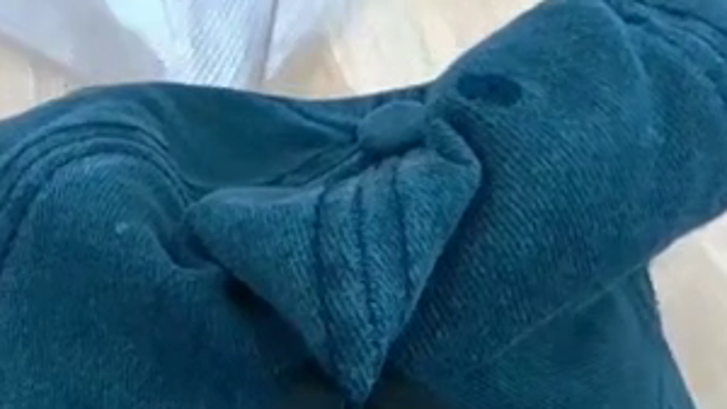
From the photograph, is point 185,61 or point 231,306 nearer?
point 231,306

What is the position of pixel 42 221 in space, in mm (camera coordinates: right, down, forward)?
(-48, 2, 111)

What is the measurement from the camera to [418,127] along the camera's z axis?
0.392ft

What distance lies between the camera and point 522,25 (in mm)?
130

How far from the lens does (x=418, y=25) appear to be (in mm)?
310

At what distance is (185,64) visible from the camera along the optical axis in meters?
0.28

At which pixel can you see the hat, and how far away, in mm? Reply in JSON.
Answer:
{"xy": [212, 323], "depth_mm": 105}

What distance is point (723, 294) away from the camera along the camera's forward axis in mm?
269

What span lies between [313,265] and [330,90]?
19.0cm

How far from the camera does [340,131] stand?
13.8cm

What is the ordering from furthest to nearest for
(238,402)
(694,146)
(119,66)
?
1. (119,66)
2. (694,146)
3. (238,402)

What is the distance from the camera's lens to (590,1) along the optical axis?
132 mm

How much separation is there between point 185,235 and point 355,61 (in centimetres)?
19.1

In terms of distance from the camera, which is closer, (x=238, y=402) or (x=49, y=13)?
(x=238, y=402)

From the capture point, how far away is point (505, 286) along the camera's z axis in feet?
0.36

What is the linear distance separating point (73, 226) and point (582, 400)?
7.9cm

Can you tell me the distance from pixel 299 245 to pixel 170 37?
0.20 meters

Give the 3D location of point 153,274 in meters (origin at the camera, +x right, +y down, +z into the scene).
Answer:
(-0.030, 0.010, 0.107)
